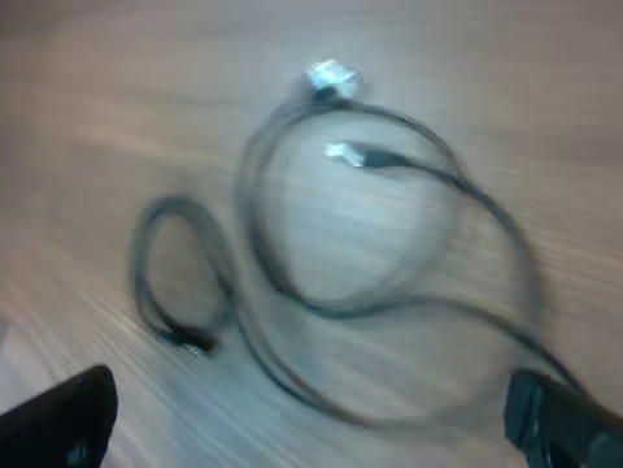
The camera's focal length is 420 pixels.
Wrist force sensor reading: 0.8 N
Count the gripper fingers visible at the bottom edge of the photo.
Two gripper fingers
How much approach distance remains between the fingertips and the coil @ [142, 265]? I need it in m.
0.230 m.
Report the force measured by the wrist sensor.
0.8 N
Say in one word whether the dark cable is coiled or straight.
Coiled
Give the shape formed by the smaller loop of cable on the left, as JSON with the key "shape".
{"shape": "oval"}
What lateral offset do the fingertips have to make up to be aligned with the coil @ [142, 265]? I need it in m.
Left 0.146 m.
